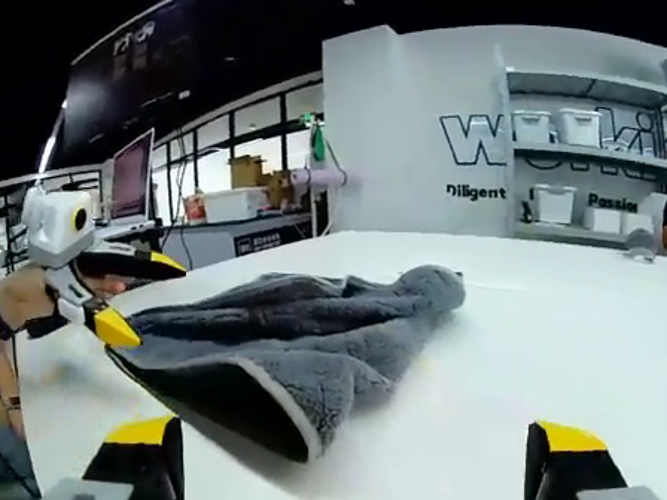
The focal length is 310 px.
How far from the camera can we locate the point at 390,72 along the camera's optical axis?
108.91 inches

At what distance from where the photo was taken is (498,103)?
8.117 ft

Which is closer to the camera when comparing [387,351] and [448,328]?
[387,351]

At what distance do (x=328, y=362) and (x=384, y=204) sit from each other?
303.6 cm

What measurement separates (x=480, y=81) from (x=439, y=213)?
1.444 metres

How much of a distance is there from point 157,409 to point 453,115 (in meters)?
3.179

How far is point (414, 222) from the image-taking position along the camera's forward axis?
9.942 ft

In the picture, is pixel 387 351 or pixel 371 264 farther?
pixel 371 264

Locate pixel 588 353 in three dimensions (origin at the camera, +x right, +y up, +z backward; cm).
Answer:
(24.5, -9.5, -21.4)

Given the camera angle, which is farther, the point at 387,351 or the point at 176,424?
the point at 387,351

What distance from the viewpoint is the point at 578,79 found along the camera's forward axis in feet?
5.351

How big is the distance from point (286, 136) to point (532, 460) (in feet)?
14.502

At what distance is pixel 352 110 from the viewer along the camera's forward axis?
3.018 meters

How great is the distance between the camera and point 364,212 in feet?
10.538

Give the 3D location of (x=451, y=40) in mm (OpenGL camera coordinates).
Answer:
(1153, 2196, -2525)

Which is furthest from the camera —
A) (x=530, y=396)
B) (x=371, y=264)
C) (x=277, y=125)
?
(x=277, y=125)

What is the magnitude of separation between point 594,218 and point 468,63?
75.16 inches

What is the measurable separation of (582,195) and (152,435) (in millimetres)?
3265

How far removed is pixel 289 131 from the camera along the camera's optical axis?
407.7cm

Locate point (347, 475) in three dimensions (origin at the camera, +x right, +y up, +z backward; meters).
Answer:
(0.006, -0.123, -0.138)

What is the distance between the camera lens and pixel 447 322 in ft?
1.090

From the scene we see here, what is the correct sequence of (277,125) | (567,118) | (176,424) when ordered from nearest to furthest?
1. (176,424)
2. (567,118)
3. (277,125)

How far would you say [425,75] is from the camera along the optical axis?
2.730 meters
